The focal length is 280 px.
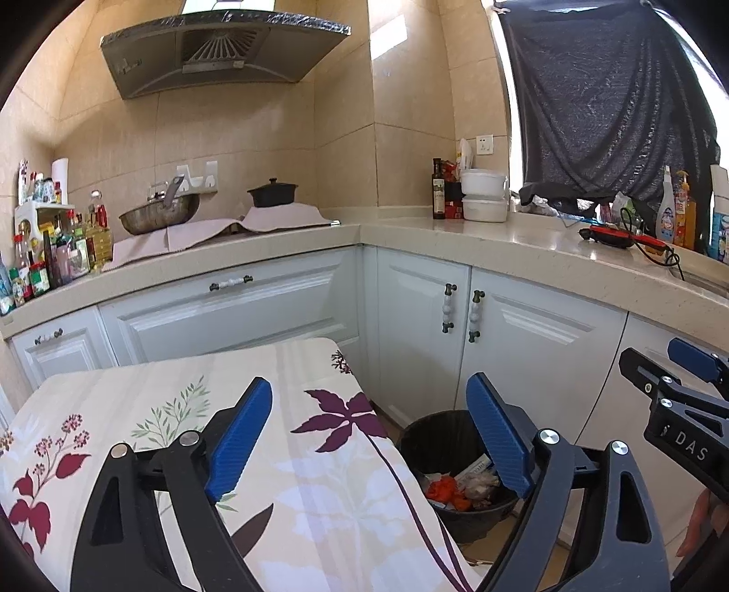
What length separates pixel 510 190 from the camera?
90.9 centimetres

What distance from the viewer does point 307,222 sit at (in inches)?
32.50

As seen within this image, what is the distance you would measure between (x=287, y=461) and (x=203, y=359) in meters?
0.298

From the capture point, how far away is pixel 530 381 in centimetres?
48.4

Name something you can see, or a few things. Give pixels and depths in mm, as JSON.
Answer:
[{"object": "bin", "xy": [424, 437], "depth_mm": 528}, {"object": "floral-cloth table", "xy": [182, 410], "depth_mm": 309}]

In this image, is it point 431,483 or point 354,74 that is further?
point 354,74

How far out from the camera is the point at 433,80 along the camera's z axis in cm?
88.1

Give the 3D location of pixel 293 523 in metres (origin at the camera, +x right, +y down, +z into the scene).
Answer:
(-0.066, 0.189, 0.181)

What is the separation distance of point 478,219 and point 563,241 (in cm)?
43.7

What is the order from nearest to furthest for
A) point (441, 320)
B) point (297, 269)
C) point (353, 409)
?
1. point (353, 409)
2. point (441, 320)
3. point (297, 269)

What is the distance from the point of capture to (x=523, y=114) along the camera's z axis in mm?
816

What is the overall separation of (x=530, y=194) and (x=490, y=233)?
0.429m

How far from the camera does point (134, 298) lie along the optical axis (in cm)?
50.3

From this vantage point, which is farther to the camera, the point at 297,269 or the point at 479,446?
the point at 297,269

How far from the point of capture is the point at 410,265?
0.704 metres

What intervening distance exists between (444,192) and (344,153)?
16.99 inches

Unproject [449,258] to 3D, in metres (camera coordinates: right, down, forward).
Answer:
(0.170, -0.099, 0.571)

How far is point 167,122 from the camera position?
753mm
